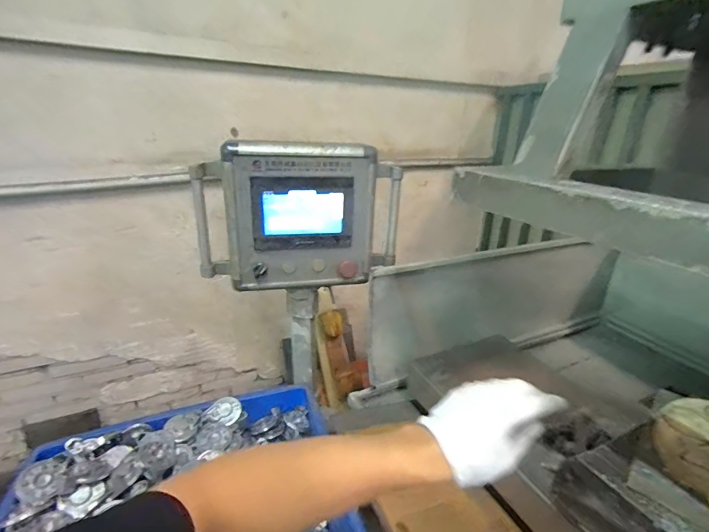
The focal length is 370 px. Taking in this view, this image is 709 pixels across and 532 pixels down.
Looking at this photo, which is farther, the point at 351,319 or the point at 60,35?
the point at 351,319

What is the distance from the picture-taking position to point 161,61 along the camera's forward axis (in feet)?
3.472

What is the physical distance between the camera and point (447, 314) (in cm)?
87.2

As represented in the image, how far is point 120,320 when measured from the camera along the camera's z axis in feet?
4.445

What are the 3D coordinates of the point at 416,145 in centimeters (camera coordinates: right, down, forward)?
(28.8, -55.6, 169.0)

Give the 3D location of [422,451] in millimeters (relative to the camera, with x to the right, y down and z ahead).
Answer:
(63, 172, 342)

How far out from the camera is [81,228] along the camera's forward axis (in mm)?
1192

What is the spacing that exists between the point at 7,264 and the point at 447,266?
1281mm

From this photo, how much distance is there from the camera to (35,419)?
1.382 m

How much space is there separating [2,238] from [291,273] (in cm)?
95.1

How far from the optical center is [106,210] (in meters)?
1.209

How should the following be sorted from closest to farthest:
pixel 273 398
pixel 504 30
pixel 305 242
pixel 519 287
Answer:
pixel 305 242 < pixel 273 398 < pixel 519 287 < pixel 504 30

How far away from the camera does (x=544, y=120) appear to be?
0.362 meters

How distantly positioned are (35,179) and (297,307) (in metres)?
0.883

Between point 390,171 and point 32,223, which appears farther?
point 32,223

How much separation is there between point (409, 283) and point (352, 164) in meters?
0.274

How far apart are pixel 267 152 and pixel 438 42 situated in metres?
1.451

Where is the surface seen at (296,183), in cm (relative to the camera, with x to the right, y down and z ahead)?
(-10.9, -15.6, 69.8)

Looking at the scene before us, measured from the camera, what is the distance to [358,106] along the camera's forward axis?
148.9cm

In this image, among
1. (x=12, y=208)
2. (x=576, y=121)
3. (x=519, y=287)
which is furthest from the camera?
(x=12, y=208)

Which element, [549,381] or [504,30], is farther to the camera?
[504,30]

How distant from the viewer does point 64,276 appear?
3.973ft

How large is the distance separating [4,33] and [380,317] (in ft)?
3.699
